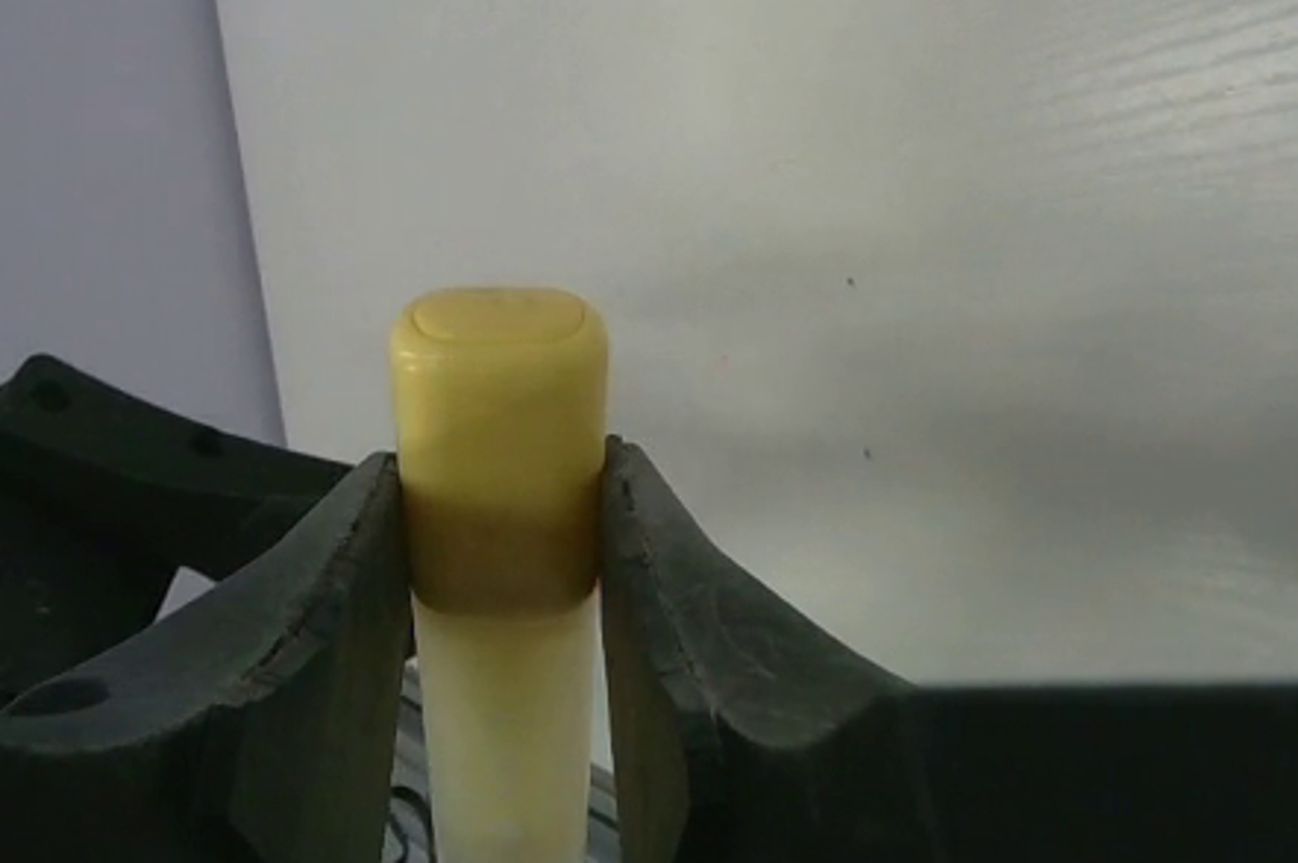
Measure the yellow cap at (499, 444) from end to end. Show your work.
Actual size ≈ 4.0 cm
Opposite edges: (499, 289), (499, 612)
Size in the image = 612 - 289 = 323 px
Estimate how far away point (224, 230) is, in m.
0.740
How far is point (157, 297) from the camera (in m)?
0.717
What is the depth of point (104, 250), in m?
0.702
